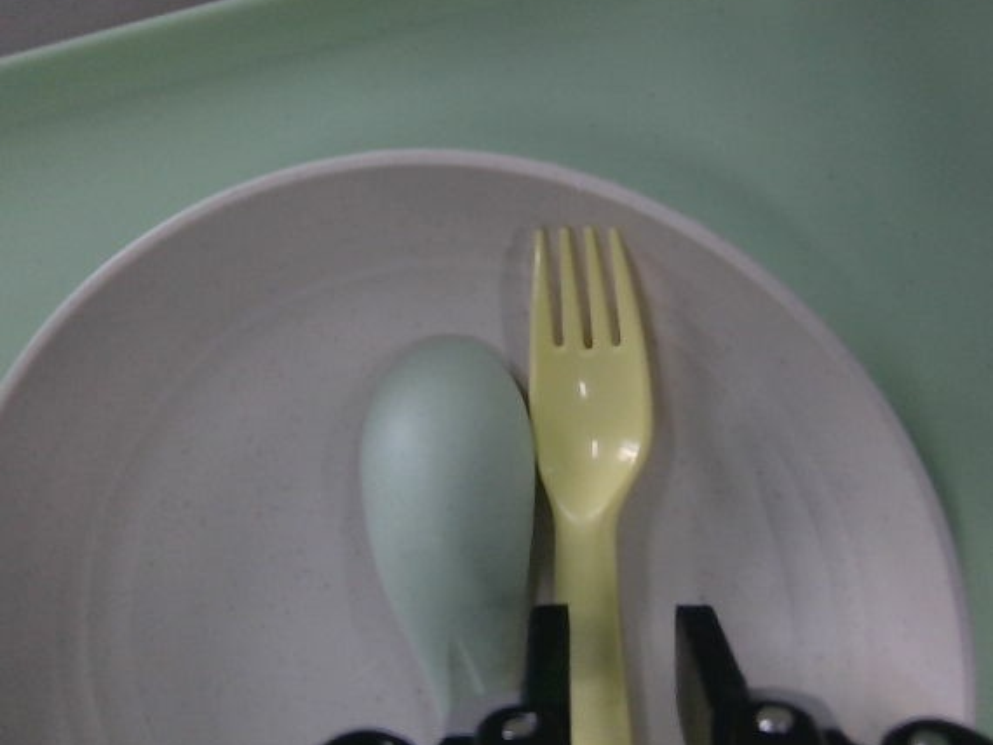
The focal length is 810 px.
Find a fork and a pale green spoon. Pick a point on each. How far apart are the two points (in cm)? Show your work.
Fork: pixel (593, 469), depth ≈ 16.3 cm
Pale green spoon: pixel (445, 503), depth ≈ 15.8 cm
Difference across the image ≈ 3.0 cm
Depth difference = 16.3 − 15.8 = 0.5 cm
Total distance = √(difference across the image² + depth difference²) = √(3.0² + 0.5²) = 3.0 cm
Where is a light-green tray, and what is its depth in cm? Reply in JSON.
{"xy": [870, 157], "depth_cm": 17.0}
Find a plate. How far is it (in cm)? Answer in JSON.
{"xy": [229, 641], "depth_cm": 18.0}
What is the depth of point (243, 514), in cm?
17.8
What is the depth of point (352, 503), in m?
0.18
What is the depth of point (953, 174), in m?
0.17
